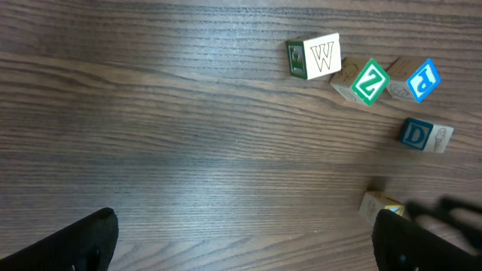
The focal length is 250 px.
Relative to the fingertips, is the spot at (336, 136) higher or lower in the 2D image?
In the 2D image, the spot at (336, 136) appears higher than the fingertips.
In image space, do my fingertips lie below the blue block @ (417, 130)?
Yes.
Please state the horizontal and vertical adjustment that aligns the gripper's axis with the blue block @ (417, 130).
The gripper should go 186 millimeters right and 35 millimeters down.
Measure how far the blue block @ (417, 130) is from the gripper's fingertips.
About 249 millimeters from the blue block @ (417, 130).
